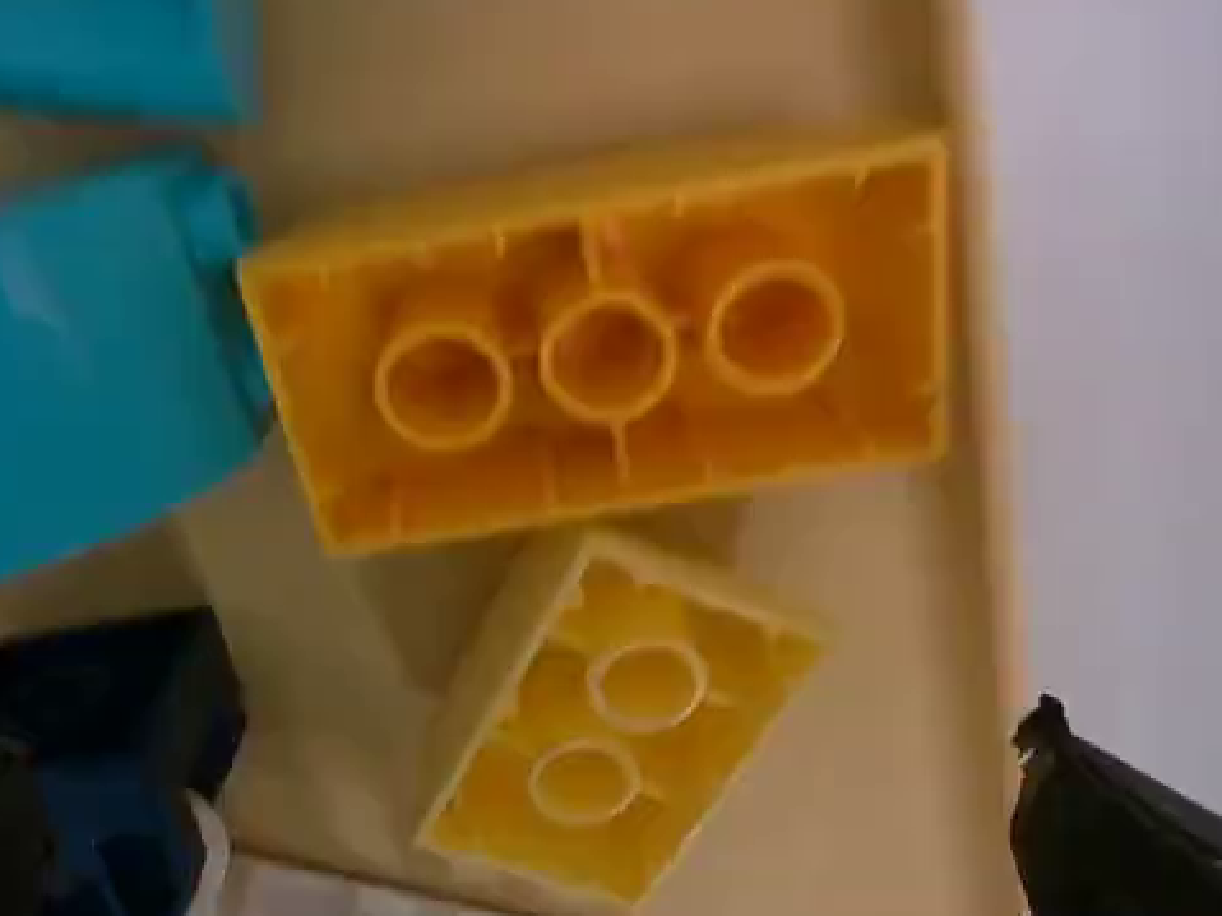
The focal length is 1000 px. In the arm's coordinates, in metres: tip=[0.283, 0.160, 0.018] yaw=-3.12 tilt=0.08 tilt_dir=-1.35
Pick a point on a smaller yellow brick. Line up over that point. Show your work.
Smaller yellow brick: at (649, 736)
Going straight down, the gripper lands at: (536, 654)
Offset right in the image ≈ 0.014 m
Offset up in the image ≈ -0.014 m
Image right, in the arm's axes = (cos(yaw), sin(yaw)) = (cos(-3.12), sin(-3.12)) = (-1.000, -0.022)
Image up, in the arm's axes = (-sin(yaw), cos(yaw)) = (0.022, -1.000)
Move = offset right × image right + offset up × image up = 0.014 × (-1.000, -0.022) + (-0.014) × (0.022, -1.000) = (-0.014, 0.014) m
Target = tip + move = (0.283, 0.160) + (-0.014, 0.014) = (0.269, 0.174) m
Distance to move = √((-0.014)² + 0.014²) = 0.01980 m
Lined up before the move (within 0.02 m)? 0.01980 < 0.02, so yes
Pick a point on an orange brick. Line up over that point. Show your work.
Orange brick: at (850, 297)
Going straight down, the gripper lands at: (536, 654)
Offset right in the image ≈ 0.031 m
Offset up in the image ≈ 0.042 m
Image right, in the arm's axes = (cos(yaw), sin(yaw)) = (cos(-3.12), sin(-3.12)) = (-1.000, -0.022)
Image up, in the arm's axes = (-sin(yaw), cos(yaw)) = (0.022, -1.000)
Move = offset right × image right + offset up × image up = 0.031 × (-1.000, -0.022) + 0.042 × (0.022, -1.000) = (-0.030, -0.043) m
Target = tip + move = (0.283, 0.160) + (-0.030, -0.043) = (0.253, 0.117) m
Distance to move = √((-0.030)² + (-0.043)²) = 0.052 m
Lined up before the move (within 0.02 m)? 0.052 ≥ 0.02, so no
